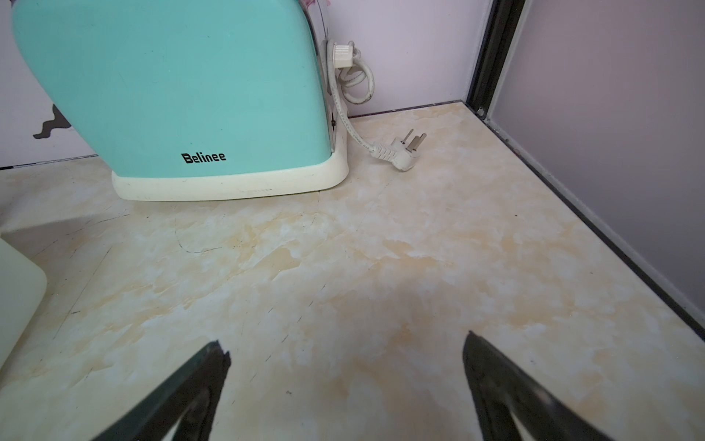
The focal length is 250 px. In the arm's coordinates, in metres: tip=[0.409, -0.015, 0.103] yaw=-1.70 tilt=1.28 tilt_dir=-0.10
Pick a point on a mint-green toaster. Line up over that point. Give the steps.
Mint-green toaster: at (183, 95)
Spot straight below the gripper: (358, 410)
Error right in the image ≈ -0.143 m
Error up in the image ≈ 0.189 m
Image right, in the arm's axes = (cos(yaw), sin(yaw)) = (cos(-1.70), sin(-1.70)) = (-0.129, -0.992)
Image up, in the arm's axes = (-sin(yaw), cos(yaw)) = (0.992, -0.129)
Move = error right × image right + error up × image up = -0.143 × (-0.129, -0.992) + 0.189 × (0.992, -0.129) = (0.206, 0.117) m
Target = tip + move = (0.409, -0.015) + (0.206, 0.117) = (0.615, 0.102) m
Distance to move = √(0.206² + 0.117²) = 0.237 m
Lined up before the move (within 0.02 m)? 0.237 ≥ 0.02, so no
